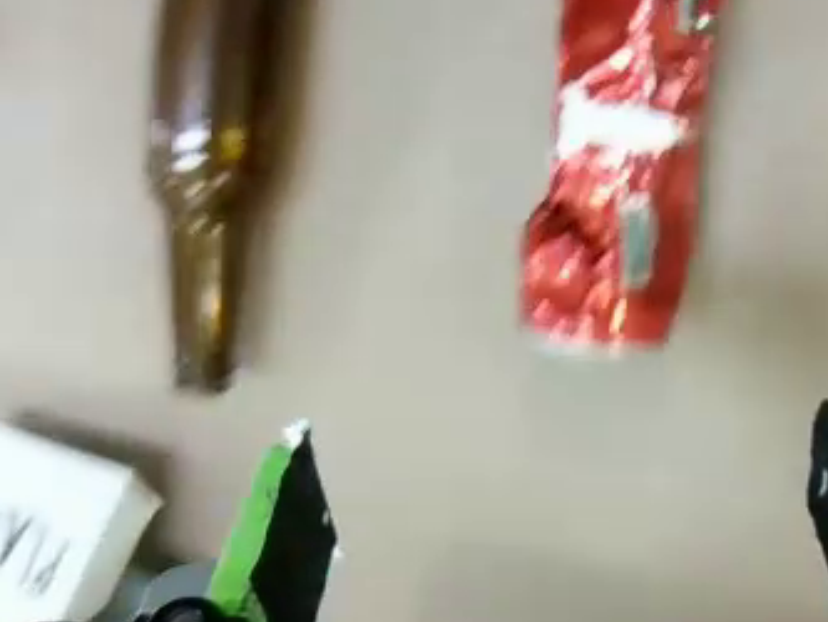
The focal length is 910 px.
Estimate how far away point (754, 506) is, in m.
0.316
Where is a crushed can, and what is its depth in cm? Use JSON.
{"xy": [622, 172], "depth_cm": 27.6}
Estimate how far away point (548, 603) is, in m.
0.346
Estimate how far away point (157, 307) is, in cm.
39.2
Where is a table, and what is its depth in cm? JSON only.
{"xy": [384, 245], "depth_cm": 35.2}
